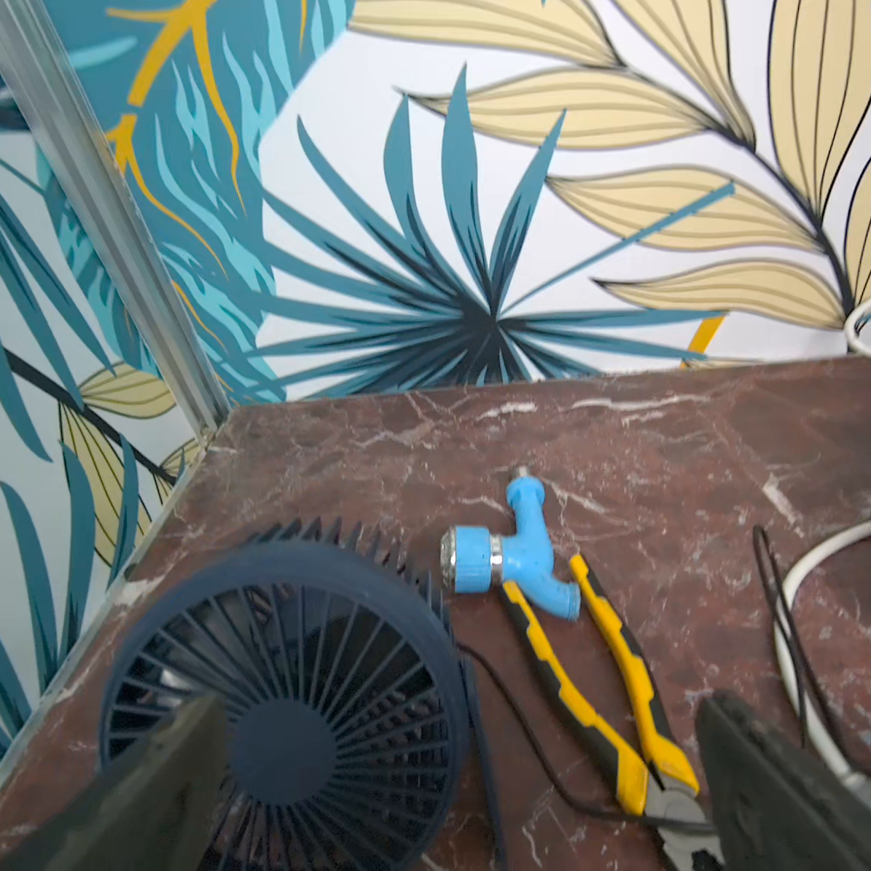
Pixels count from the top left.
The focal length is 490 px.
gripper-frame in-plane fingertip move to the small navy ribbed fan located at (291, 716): left 58 mm and down 72 mm
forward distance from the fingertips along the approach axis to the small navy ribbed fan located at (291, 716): 49 mm
